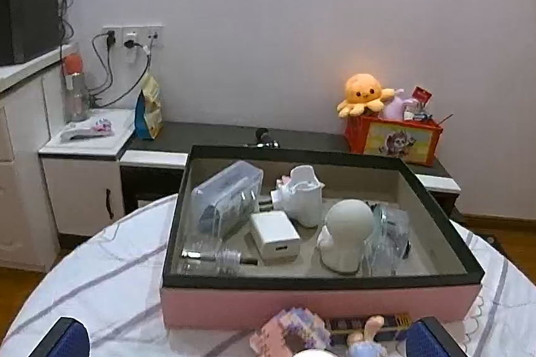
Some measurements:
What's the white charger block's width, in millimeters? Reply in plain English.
Close to 45 mm.
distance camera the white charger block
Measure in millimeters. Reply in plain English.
Estimated at 379 mm.
